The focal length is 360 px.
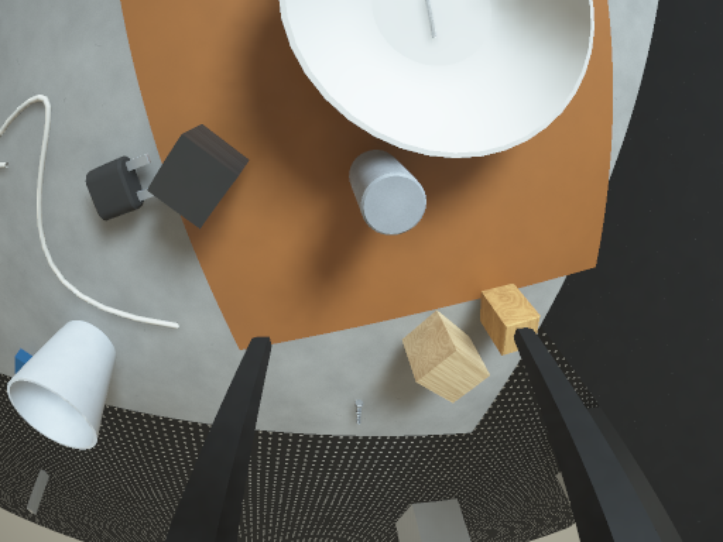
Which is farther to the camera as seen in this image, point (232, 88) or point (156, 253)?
point (156, 253)

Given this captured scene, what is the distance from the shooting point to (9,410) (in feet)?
4.029

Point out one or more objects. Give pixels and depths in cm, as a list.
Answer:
- bolt (359, 410): 34.9 cm
- cube (196, 174): 17.9 cm
- charger (117, 187): 19.1 cm
- block (444, 357): 26.4 cm
- cylinder (386, 192): 17.9 cm
- bowl (448, 76): 20.2 cm

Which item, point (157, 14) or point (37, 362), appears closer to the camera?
point (157, 14)

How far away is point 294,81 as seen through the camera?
7.74 inches

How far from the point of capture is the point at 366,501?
6.356ft

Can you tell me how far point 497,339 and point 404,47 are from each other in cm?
22.8

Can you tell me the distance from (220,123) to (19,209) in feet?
0.649

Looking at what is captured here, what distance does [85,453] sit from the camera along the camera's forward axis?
1.447m

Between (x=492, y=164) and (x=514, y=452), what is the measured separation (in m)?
2.201

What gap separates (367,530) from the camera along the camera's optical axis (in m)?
2.253

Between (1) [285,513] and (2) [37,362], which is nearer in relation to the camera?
(2) [37,362]

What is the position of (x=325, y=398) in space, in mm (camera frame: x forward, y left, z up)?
(343, 36, -127)

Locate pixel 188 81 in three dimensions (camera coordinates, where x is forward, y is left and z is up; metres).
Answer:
(0.185, 0.107, 0.118)

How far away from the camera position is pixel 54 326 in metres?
0.258

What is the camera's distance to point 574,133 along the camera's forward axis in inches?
9.22

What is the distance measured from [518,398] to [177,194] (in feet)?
5.787

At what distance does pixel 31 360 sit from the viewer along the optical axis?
19.7cm
